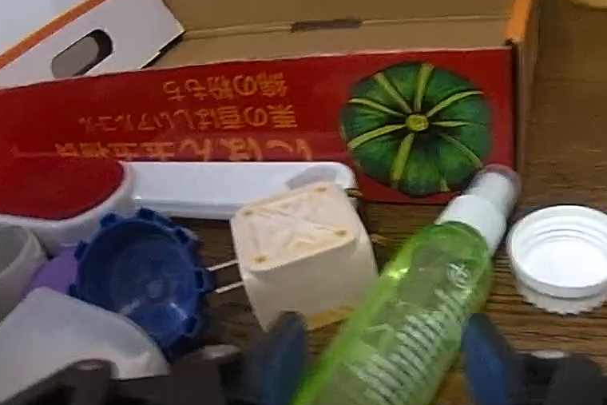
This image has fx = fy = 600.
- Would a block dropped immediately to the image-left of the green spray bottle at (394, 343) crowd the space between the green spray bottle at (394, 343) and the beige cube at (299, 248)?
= yes
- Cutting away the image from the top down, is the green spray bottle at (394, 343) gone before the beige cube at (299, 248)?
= no
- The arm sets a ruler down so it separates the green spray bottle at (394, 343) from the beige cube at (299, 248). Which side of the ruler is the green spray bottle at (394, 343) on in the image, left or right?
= right
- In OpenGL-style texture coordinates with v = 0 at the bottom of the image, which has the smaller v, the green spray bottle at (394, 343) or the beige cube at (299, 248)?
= the green spray bottle
